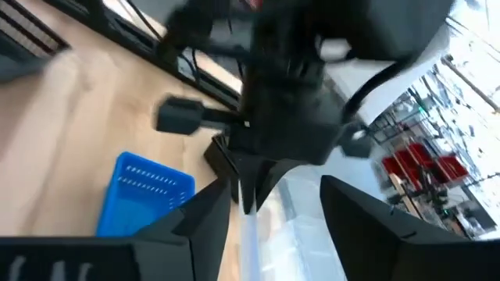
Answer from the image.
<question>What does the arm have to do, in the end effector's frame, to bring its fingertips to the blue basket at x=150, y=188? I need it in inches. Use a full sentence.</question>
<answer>The gripper should go 6.2 in left, 5.4 in down and 8.7 in forward.</answer>
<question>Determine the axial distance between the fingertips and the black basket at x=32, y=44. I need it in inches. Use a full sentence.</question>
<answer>Only counting the approach direction, the black basket at x=32, y=44 is forward of the fingertip plane by 11.0 in.</answer>
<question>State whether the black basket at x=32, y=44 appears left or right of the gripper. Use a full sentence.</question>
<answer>Measured against the claw, the black basket at x=32, y=44 lies left.</answer>
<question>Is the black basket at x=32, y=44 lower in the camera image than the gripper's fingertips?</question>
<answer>No.</answer>
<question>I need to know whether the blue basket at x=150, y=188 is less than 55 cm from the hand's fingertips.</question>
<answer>Yes</answer>
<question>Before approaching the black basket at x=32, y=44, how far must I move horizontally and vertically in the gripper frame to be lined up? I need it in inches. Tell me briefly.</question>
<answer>The gripper should go 12.5 in left and 2.4 in up.</answer>
